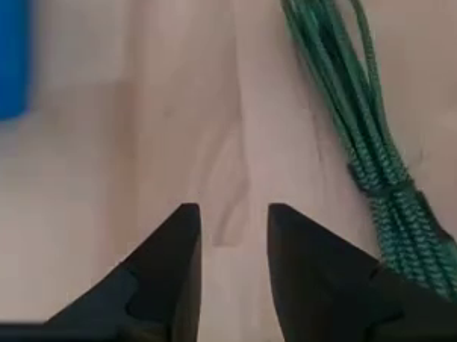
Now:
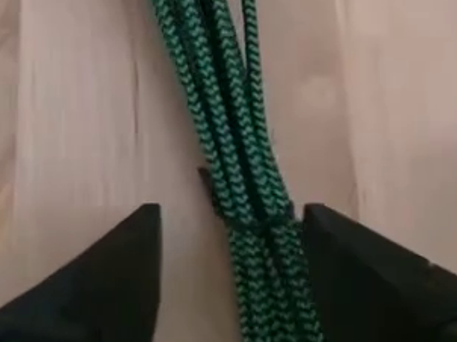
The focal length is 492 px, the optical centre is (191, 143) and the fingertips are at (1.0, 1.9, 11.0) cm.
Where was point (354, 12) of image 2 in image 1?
out of view
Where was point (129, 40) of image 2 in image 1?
[310, 107]
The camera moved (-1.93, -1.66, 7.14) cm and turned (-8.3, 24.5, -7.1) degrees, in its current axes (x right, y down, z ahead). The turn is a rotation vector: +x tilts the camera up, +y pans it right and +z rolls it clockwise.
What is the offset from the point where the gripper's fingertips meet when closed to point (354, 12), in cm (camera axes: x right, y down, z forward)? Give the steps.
In image 1: out of view, so can't triangulate
Estimated depth ~ 15.6 cm
Right of the camera = (x - centre x) * depth / focal length = (354 - 191) * 15.6 / 492 = 5.2 cm
Down from the camera = (y - centre y) * depth / focal length = (12 - 143) * 15.6 / 492 = -4.2 cm
From the fingertips = (right, down, depth) - fingertips = (5.2, -4.2, 15.6) - (1.0, 1.9, 11.0) = (4.2, -6.1, 4.6) cm
Between the fingers? no
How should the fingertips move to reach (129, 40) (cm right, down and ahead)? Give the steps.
In image 1: (310, 107)
Lens distortion: small
Corrected for the turn = (310, 107) rotated by (8.3, -24.5, 7.1) degrees = (105, 36)
Disparity in x = 105 - 129 = -24 px
Pixels from centre = 105 - 191 = -86 px
Depth = (focal length * move right - pixels from centre * move ahead) / disparity = (492 * (-1.93) - (-86) * 7.14) / (-24) = (-949.56 - (-614.04)) / (-24) = -335.52 / (-24) = 14.0 cm
Right of the camera = (x - centre x) * depth / focal length = (129 - 191) * 14.0 / 492 = -1.8 cm
Down from the camera = (y - centre y) * depth / focal length = (40 - 143) * 14.0 / 492 = -2.9 cm
From the fingertips = (right, down, depth) - fingertips = (-1.8, -2.9, 14.0) - (1.0, 1.9, 11.0) = (-2.8, -4.8, 3.0) cm
Between the fingers? no
